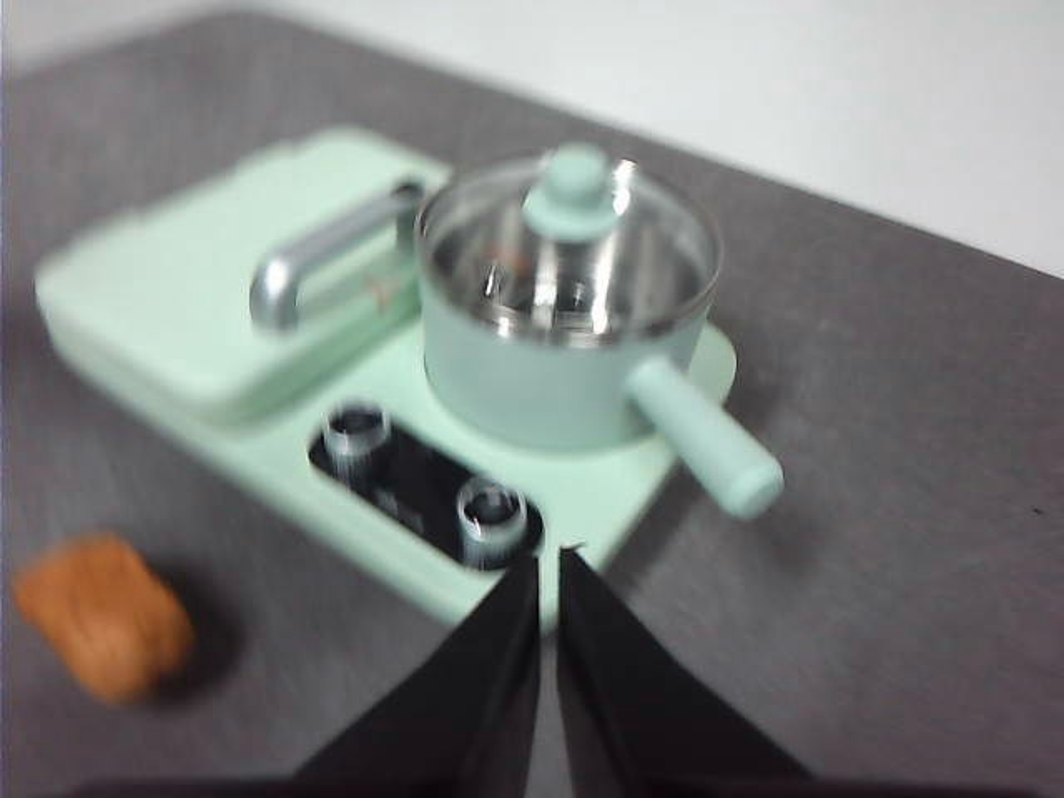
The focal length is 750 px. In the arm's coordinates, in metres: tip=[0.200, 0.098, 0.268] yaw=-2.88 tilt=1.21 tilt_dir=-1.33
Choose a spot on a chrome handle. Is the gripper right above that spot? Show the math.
Chrome handle: at (283, 270)
Spot straight below the gripper: below the image
Gap right in the image ≈ -0.127 m
Gap up in the image ≈ 0.253 m
Image right, in the arm's axes = (cos(yaw), sin(yaw)) = (cos(-2.88), sin(-2.88)) = (-0.966, -0.259)
Image up, in the arm's axes = (-sin(yaw), cos(yaw)) = (0.259, -0.966)
Move = gap right * image right + gap up * image up = -0.127 * (-0.966, -0.259) + 0.253 * (0.259, -0.966) = (0.188, -0.212) m
Target = tip + move = (0.200, 0.098) + (0.188, -0.212) = (0.388, -0.114) m
Distance to move = sqrt(0.188^2 + (-0.212)^2) = 0.283 m
Lined up (within 0.02 m)? 0.283 >= 0.02, so no
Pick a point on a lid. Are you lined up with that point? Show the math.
Lid: at (567, 248)
Spot straight below the gripper: below the image
Gap right in the image ≈ 0.015 m
Gap up in the image ≈ 0.246 m
Image right, in the arm's axes = (cos(yaw), sin(yaw)) = (cos(-2.88), sin(-2.88)) = (-0.966, -0.259)
Image up, in the arm's axes = (-sin(yaw), cos(yaw)) = (0.259, -0.966)
Move = gap right * image right + gap up * image up = 0.015 * (-0.966, -0.259) + 0.246 * (0.259, -0.966) = (0.049, -0.242) m
Target = tip + move = (0.200, 0.098) + (0.049, -0.242) = (0.249, -0.144) m
Distance to move = sqrt(0.049^2 + (-0.242)^2) = 0.247 m
Lined up (within 0.02 m)? 0.247 >= 0.02, so no
